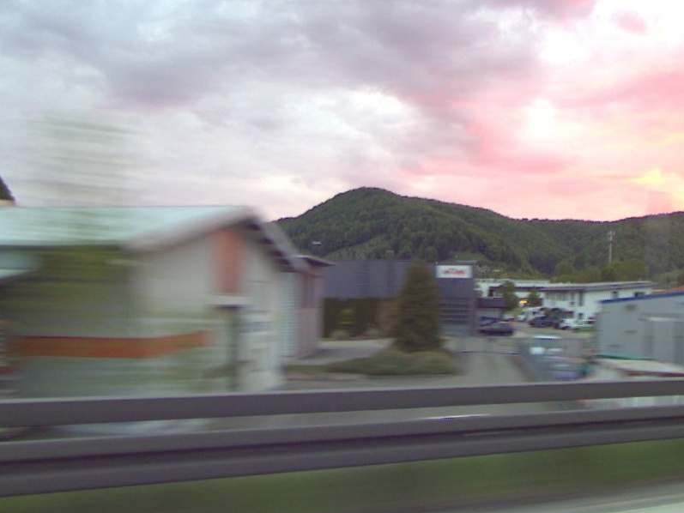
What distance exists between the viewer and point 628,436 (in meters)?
7.73

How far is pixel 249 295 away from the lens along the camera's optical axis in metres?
38.6

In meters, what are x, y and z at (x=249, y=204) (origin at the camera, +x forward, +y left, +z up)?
(35.64, 3.89, 2.07)

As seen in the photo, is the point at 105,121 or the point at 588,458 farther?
the point at 105,121

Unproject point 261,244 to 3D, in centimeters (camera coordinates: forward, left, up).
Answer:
(4088, 391, 55)

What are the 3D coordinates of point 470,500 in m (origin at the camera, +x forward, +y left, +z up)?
(6.88, -1.06, -1.94)

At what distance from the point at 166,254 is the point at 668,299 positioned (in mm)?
37067

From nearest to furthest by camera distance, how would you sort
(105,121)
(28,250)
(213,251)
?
(105,121)
(28,250)
(213,251)

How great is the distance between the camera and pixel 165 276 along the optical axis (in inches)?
1090

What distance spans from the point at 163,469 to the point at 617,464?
4.78 metres

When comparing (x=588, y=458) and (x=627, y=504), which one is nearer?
(x=627, y=504)

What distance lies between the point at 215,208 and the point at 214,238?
4.77 ft

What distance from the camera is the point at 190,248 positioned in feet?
99.6

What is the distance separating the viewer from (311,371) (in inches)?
2145

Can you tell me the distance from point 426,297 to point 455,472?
205ft

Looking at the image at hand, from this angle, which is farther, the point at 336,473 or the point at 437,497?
the point at 437,497

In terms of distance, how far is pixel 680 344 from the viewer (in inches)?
2035

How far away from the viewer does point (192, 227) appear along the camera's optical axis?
27309 mm

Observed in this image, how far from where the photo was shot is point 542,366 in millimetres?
50104

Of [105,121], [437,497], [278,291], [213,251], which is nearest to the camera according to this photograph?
[437,497]

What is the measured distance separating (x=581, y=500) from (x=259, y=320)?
3378cm

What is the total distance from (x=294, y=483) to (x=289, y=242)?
36.2 meters

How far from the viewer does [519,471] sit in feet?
24.6
